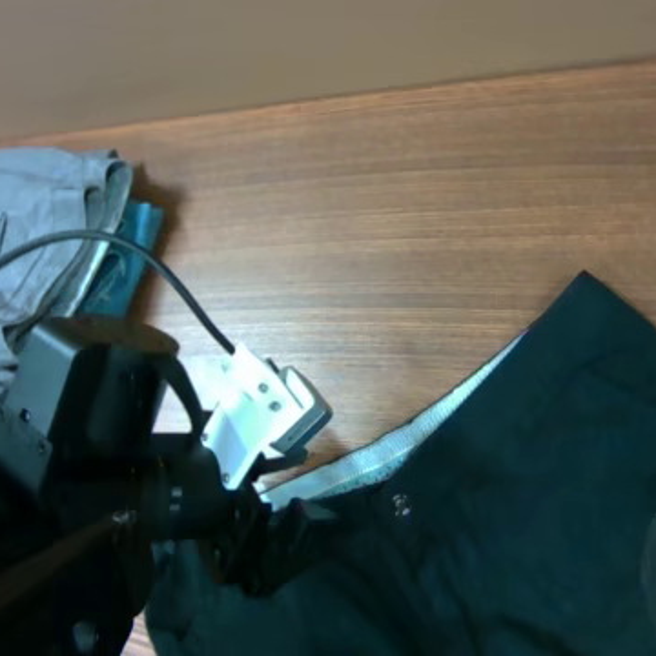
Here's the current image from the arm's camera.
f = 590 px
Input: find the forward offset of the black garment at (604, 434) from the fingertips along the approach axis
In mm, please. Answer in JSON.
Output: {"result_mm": 278}
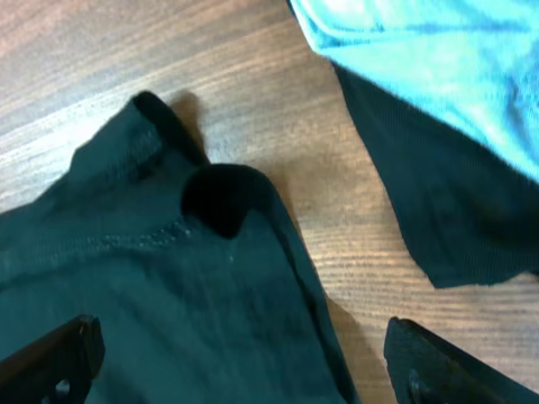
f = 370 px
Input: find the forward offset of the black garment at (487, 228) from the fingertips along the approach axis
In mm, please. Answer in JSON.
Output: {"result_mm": 46}
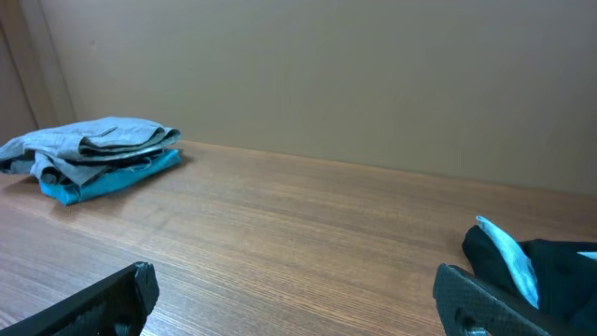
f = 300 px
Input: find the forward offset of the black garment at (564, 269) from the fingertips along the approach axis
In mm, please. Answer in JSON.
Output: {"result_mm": 176}
